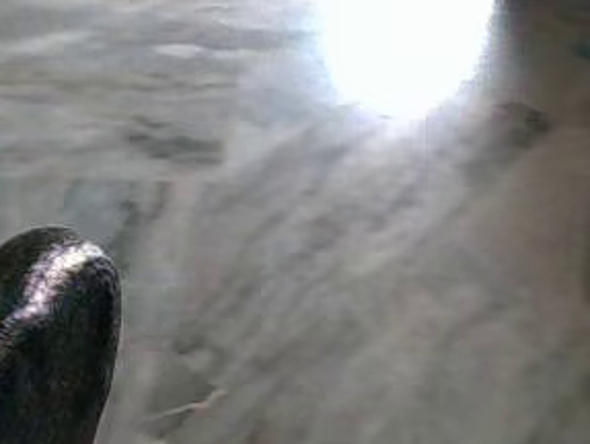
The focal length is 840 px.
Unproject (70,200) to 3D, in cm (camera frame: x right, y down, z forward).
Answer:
(-36.3, -3.5, 138.6)

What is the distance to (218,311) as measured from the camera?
3.920ft

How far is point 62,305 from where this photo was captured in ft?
0.288

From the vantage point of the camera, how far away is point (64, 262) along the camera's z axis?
0.307 ft

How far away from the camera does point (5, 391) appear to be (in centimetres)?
7.2

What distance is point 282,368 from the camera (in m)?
1.114

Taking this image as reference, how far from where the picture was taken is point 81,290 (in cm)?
9.3

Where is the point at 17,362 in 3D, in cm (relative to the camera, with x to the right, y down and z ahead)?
(-2.4, 1.3, 7.5)

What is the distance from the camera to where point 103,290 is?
101mm

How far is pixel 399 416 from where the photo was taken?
104.9 cm

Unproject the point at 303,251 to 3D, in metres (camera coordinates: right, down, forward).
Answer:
(0.015, 0.046, 1.278)

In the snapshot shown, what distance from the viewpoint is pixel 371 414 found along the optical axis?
3.457 ft
